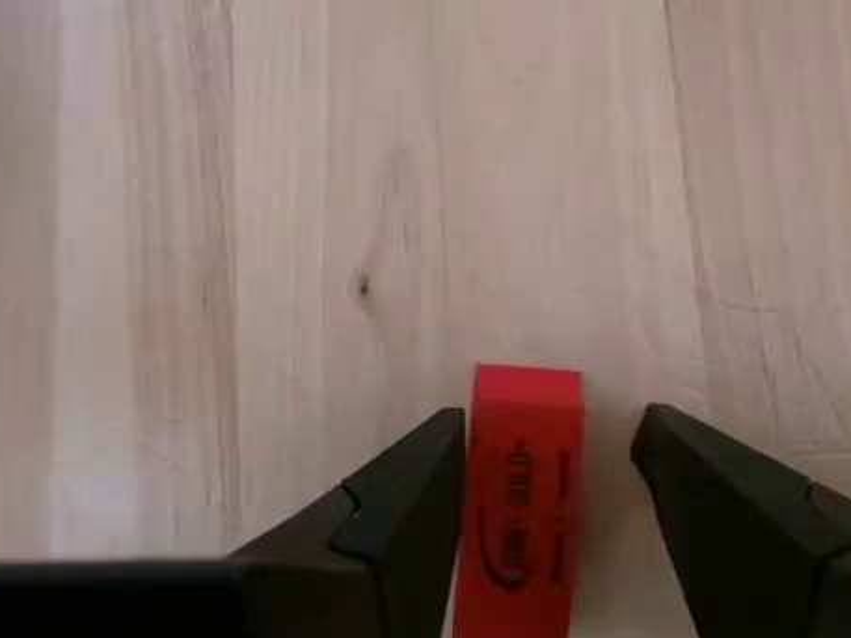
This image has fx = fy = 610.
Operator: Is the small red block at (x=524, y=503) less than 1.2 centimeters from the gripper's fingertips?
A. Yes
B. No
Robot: B
